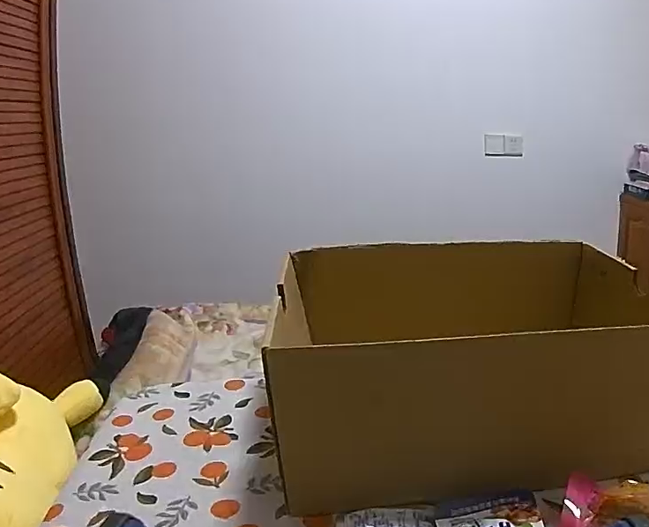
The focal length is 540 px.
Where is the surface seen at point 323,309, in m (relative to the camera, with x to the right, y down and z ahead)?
(-0.001, 0.045, 0.529)

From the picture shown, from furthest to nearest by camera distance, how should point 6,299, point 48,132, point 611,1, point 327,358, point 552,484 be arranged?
point 611,1, point 48,132, point 6,299, point 552,484, point 327,358

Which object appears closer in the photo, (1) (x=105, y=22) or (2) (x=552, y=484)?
(2) (x=552, y=484)

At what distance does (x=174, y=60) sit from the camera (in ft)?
6.769

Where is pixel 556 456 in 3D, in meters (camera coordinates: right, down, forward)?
(0.153, 0.124, 0.317)

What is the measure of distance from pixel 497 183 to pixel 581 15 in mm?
886

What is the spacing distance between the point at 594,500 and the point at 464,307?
284 mm

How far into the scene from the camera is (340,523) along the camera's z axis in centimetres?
29.5

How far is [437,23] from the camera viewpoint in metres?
2.048

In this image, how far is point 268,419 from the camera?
0.457 m

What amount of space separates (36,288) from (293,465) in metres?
0.992

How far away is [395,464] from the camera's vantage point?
0.315 metres

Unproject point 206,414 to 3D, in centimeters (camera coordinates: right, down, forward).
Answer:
(-10.8, 13.3, 47.0)

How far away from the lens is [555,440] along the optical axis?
1.030 ft

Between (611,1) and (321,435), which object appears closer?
(321,435)

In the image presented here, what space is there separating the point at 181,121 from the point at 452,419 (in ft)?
6.748

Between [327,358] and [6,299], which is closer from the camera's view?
[327,358]

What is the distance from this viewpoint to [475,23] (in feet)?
6.706

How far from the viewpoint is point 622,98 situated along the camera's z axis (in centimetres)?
210.8

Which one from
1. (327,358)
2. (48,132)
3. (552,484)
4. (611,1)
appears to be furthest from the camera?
(611,1)

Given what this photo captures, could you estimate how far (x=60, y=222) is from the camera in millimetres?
1215

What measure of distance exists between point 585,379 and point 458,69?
2.035 m

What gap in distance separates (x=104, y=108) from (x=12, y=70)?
1.162m
